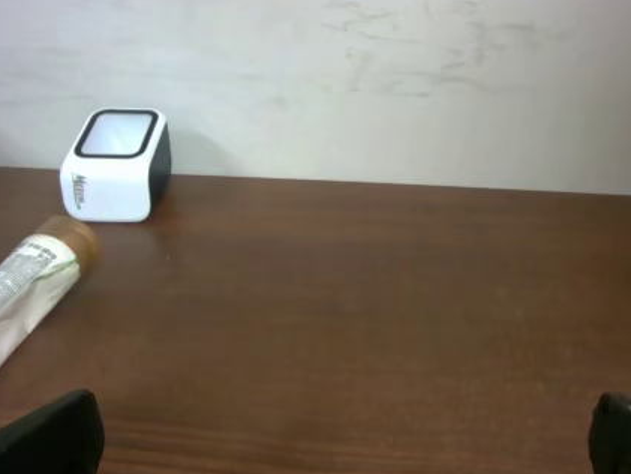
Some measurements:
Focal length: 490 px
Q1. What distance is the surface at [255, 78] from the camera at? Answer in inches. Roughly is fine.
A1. 23 inches from the camera.

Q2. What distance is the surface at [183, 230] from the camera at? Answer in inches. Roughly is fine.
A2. 20 inches from the camera.

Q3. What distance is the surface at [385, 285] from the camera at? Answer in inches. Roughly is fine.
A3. 17 inches from the camera.

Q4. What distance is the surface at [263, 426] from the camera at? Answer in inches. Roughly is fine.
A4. 12 inches from the camera.

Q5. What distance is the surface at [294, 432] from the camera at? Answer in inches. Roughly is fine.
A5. 11 inches from the camera.

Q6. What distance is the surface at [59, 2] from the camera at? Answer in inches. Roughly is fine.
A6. 22 inches from the camera.

